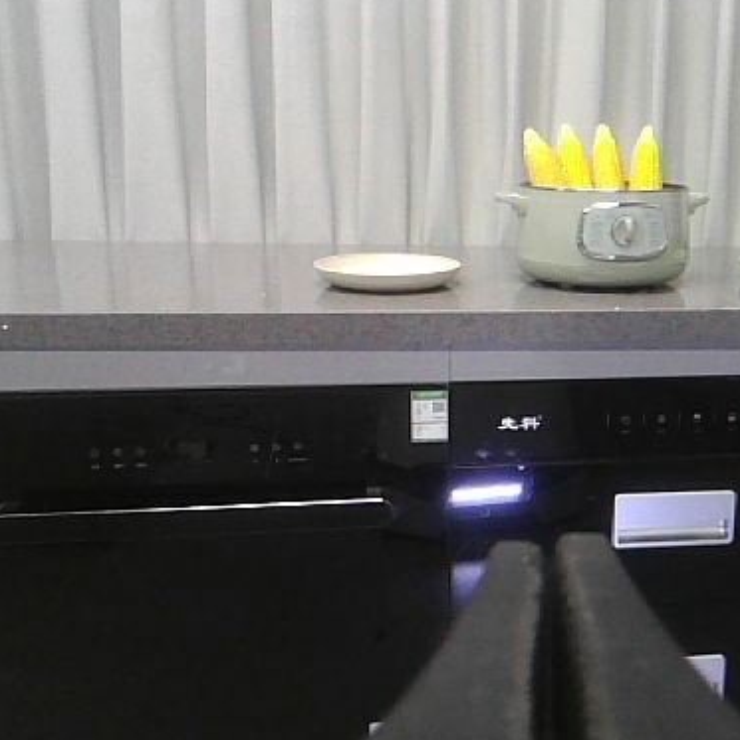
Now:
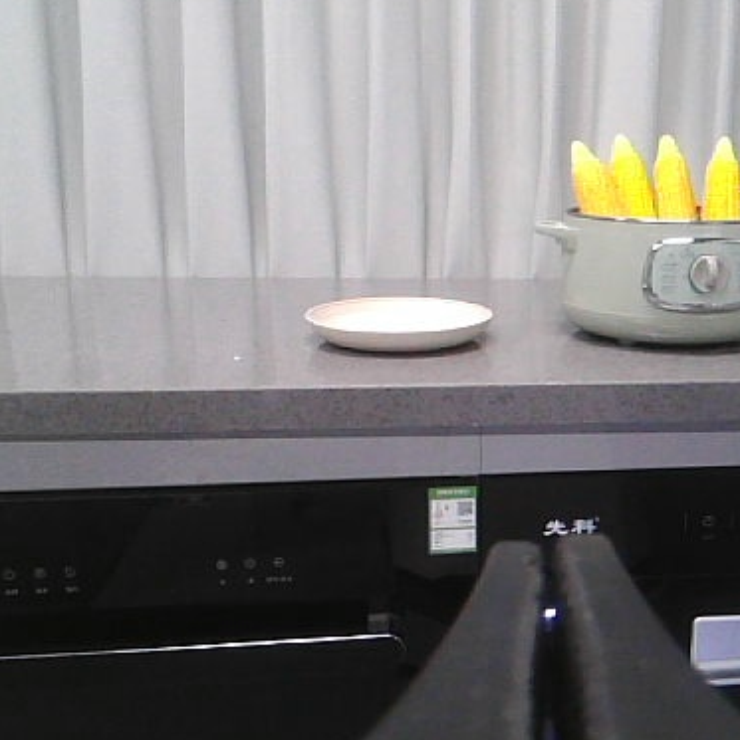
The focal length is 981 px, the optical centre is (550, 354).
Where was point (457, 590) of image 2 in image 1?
[431, 473]
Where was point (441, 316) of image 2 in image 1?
[420, 266]
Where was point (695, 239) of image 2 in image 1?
[619, 204]
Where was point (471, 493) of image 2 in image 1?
[443, 395]
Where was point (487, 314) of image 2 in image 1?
[456, 264]
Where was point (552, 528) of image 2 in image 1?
[505, 425]
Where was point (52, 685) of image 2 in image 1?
[126, 537]
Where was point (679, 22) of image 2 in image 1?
[620, 30]
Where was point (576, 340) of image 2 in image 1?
[529, 286]
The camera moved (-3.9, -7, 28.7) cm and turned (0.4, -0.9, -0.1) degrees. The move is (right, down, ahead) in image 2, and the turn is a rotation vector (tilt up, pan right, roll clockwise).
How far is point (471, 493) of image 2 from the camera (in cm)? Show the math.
Match in image 1: (443, 395)
Lens distortion: small
With the camera's turn undone = (443, 395) rotated by (-0.4, 0.9, 0.1) degrees = (458, 402)
Disparity in y = 402 − 493 = -91 px
Pixels from centre = 402 − 354 = 48 px
Depth = (focal length × move down − pixels from centre × move ahead) ÷ disparity = (981 × (-7) − 48 × 28.7) ÷ (-91) = (-6867 − 1377.6) ÷ (-91) = -8244.6 ÷ (-91) = 90.6 cm
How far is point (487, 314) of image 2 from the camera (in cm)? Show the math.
Match in image 1: (456, 264)
Lens distortion: small
With the camera's turn undone = (456, 264) rotated by (-0.4, 0.9, 0.1) degrees = (472, 271)
Disparity in y = 271 − 314 = -43 px
Pixels from centre = 271 − 354 = -83 px
Depth = (focal length × move down − pixels from centre × move ahead) ÷ disparity = (981 × (-7) − (-83) × 28.7) ÷ (-43) = (-6867 − (-2382.1)) ÷ (-43) = -4484.9 ÷ (-43) = 104.3 cm
